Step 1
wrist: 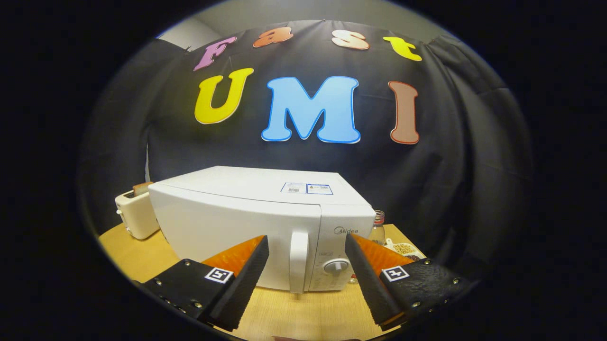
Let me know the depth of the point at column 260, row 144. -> About 529 millimeters.
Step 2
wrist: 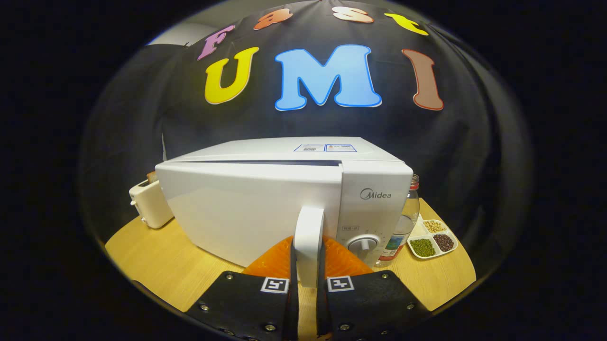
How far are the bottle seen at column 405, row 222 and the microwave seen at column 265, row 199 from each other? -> My estimate is 195 millimeters.
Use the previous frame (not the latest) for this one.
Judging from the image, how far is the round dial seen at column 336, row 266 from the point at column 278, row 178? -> My estimate is 225 millimeters.
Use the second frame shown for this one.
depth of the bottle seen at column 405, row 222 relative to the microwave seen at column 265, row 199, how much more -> 40 millimeters more distance.
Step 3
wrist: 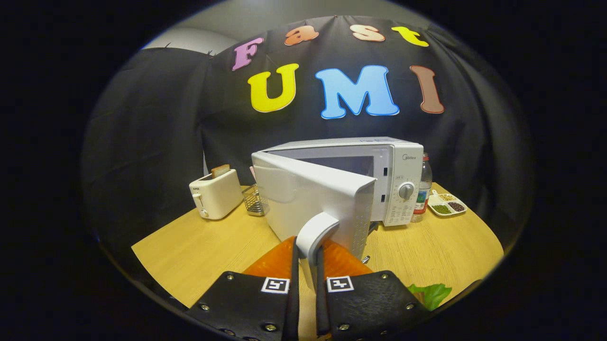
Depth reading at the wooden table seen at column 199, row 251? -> Approximately 312 millimeters.
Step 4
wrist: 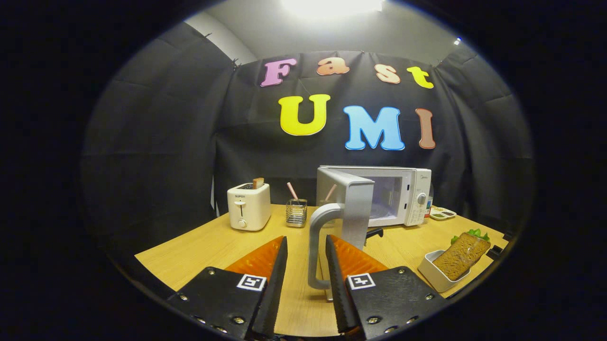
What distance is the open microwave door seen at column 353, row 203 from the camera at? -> Maybe 161 millimeters.
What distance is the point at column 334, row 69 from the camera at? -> Roughly 812 millimeters from the viewpoint.
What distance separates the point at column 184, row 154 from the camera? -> Roughly 670 millimeters.
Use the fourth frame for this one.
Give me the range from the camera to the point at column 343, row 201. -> 167 millimeters, roughly.
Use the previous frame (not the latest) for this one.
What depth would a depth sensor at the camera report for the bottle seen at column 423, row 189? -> About 320 millimeters.
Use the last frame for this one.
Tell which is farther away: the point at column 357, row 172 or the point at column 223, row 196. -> The point at column 223, row 196 sits farther back.
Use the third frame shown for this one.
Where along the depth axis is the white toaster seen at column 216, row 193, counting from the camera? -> Around 472 millimeters.
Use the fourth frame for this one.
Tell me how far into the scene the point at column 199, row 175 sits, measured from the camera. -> Approximately 789 millimeters.
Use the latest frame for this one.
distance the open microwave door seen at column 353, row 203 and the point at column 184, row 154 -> Somewhere around 922 millimeters.
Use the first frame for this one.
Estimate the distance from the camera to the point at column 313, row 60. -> About 459 millimeters from the camera.
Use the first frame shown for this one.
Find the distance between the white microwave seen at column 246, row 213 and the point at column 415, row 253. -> About 476 millimeters apart.
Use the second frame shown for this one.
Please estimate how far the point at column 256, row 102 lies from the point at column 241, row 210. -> The distance is about 486 millimeters.
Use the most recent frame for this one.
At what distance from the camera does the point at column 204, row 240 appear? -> The depth is 372 millimeters.
